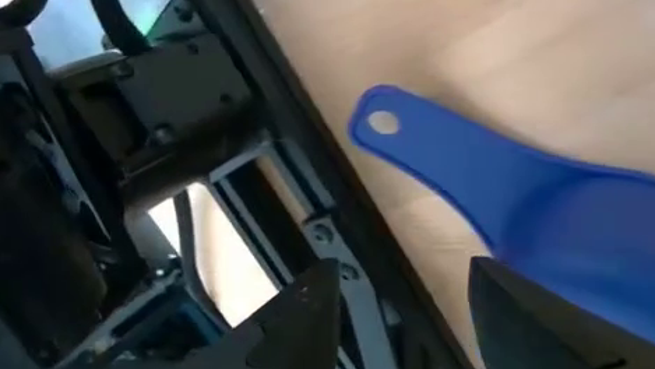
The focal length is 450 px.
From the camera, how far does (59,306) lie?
0.357 ft

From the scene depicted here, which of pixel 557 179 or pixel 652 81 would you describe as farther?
pixel 557 179

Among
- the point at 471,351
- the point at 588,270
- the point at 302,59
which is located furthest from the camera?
the point at 471,351

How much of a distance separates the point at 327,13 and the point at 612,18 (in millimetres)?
91

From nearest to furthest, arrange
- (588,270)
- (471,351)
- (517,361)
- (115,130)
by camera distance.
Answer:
(517,361) < (588,270) < (115,130) < (471,351)

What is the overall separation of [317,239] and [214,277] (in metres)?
0.16

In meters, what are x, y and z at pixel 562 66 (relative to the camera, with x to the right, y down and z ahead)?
(0.068, -0.034, 0.126)

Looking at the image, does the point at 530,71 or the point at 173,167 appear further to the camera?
the point at 173,167

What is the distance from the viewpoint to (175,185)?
0.16 metres

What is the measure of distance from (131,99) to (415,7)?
91 mm

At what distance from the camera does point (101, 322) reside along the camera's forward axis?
0.12 metres

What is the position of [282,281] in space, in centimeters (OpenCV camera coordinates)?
(-2.2, 5.0, 23.1)

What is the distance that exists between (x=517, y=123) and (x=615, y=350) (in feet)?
0.32

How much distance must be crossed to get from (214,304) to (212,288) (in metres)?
0.02

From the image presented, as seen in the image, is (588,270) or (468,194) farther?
(468,194)

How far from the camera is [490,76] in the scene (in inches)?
5.50

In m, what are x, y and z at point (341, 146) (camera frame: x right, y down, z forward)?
(0.006, -0.016, 0.189)

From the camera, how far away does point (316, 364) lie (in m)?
0.08

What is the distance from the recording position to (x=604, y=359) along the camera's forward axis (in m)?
0.06

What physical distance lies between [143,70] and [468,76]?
0.10m

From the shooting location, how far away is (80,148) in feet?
0.45

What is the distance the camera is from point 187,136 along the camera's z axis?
0.510ft

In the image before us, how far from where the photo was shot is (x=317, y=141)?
0.601 ft
